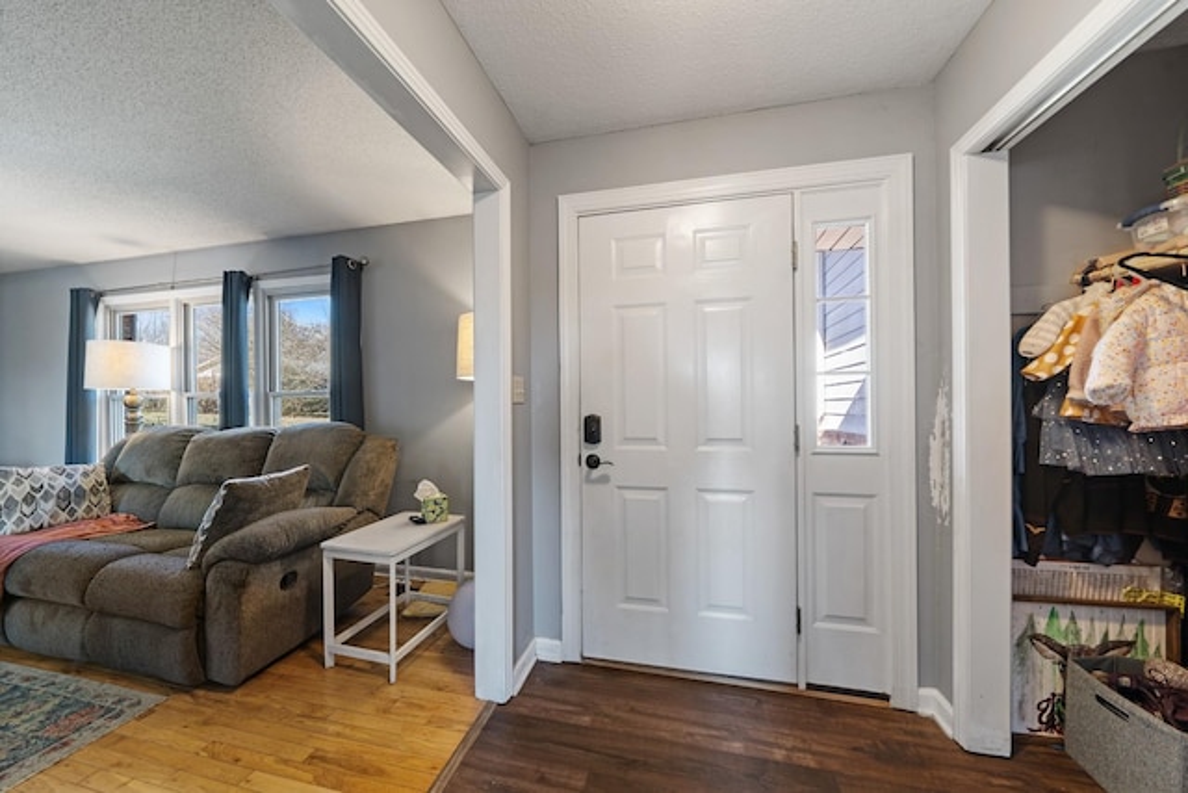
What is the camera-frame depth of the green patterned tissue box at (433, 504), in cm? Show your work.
Edge pixels: (428, 479), (428, 524)
True size parallel to the image plane ≈ 23.0 cm
Size in the image = 524 - 479 = 45 px
Focal length ≈ 440 px
Distance from the camera = focal length * true size / size in the image = 440 * 23.0 / 45 = 224.9 cm
